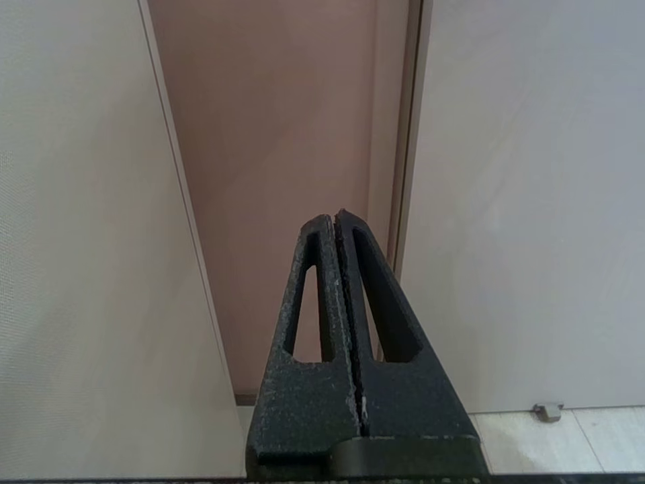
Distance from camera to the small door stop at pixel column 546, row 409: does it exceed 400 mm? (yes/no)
Yes.

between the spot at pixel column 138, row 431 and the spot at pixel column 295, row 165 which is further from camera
The spot at pixel column 295, row 165.

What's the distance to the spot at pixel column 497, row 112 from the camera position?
About 547 mm.

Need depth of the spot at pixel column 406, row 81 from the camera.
About 559 mm.

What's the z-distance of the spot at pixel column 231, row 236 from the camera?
About 717 mm.

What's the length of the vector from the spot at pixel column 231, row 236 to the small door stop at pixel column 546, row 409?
About 688 mm.

